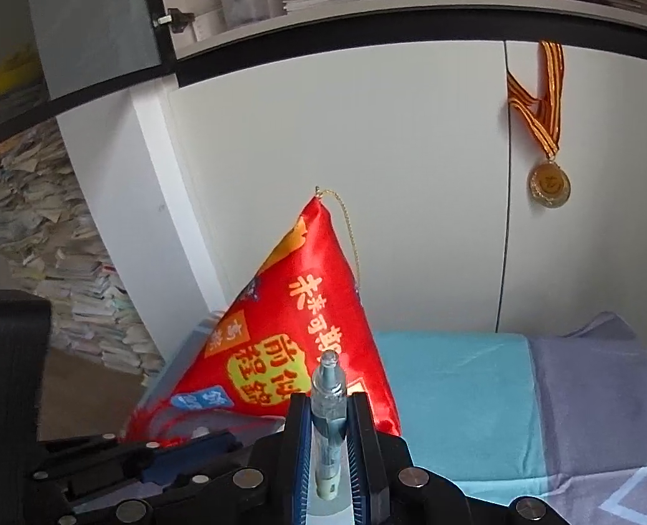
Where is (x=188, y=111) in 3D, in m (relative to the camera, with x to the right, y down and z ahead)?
(-0.223, -0.257, 0.581)

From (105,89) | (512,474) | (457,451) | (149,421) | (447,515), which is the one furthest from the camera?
(105,89)

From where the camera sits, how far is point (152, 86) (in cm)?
55.0

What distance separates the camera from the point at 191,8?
21.80 inches

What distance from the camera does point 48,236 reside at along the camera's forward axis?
38.03 inches

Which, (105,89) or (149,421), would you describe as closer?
(149,421)

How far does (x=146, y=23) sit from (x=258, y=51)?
20.9cm

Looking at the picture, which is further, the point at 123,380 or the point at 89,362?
the point at 89,362

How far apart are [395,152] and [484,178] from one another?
131 mm

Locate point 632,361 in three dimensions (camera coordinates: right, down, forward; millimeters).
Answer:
(338, 97, 309)

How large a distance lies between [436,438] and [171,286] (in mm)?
603

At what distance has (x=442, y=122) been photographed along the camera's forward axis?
0.48 m

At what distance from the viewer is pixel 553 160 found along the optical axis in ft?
1.45

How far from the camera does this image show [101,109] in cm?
54.4

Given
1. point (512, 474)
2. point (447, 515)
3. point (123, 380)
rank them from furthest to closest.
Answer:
point (123, 380), point (512, 474), point (447, 515)

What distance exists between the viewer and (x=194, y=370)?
30.1cm

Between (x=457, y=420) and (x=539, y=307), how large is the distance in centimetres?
37.1

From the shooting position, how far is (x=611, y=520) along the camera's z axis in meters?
0.18

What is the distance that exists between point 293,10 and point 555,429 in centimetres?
63.7

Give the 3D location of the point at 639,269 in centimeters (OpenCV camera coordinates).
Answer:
(51.7, -0.6, 47.3)

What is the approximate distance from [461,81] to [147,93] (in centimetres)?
47.8

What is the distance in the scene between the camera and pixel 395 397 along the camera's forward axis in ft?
1.15

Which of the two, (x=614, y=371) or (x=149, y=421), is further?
(x=149, y=421)
